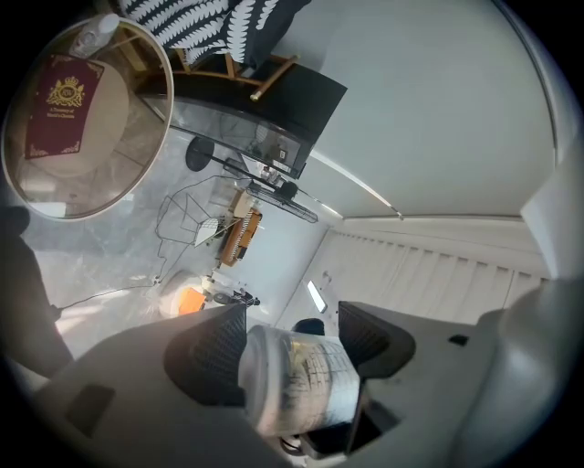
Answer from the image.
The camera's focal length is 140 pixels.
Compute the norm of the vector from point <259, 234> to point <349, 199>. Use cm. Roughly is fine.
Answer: 281 cm
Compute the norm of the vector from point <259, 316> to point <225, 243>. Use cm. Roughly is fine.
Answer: 292 cm
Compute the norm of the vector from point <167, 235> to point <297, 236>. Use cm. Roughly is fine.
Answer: 349 cm
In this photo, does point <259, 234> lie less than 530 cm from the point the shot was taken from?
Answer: yes
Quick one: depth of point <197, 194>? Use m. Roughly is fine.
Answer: 1.53 m
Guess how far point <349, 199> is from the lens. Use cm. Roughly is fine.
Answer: 233 cm
